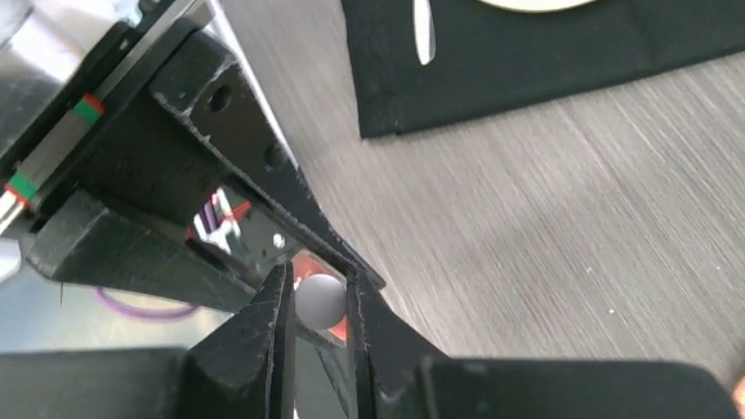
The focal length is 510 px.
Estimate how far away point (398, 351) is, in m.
0.084
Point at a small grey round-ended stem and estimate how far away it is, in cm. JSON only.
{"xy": [320, 295], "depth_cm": 13.7}
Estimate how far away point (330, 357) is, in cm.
45.1
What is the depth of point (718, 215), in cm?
36.3
